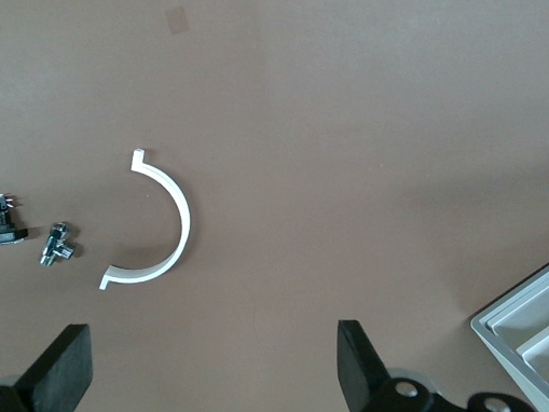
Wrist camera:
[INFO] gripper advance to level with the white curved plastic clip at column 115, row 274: 38 cm
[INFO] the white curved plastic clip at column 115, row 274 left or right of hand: left
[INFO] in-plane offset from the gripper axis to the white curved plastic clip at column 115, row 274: 16 cm left, 10 cm down
